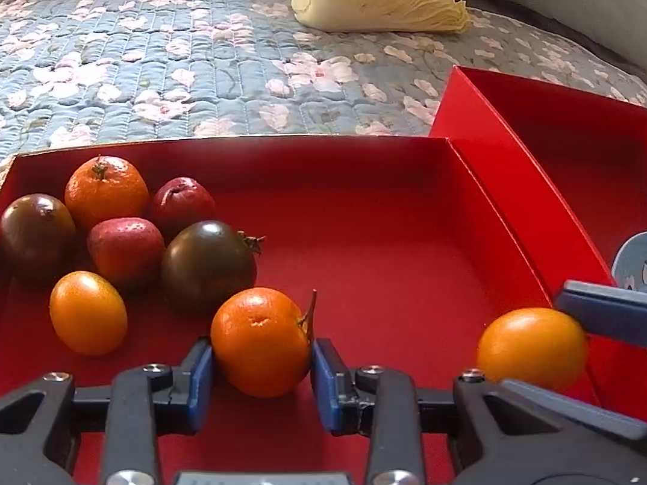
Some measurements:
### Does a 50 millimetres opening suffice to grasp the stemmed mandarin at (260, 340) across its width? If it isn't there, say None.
yes

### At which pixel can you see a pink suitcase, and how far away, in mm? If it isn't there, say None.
None

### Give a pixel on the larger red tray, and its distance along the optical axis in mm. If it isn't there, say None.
(384, 154), 238 millimetres

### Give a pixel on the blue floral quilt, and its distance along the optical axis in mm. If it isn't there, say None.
(156, 64), 336 millimetres

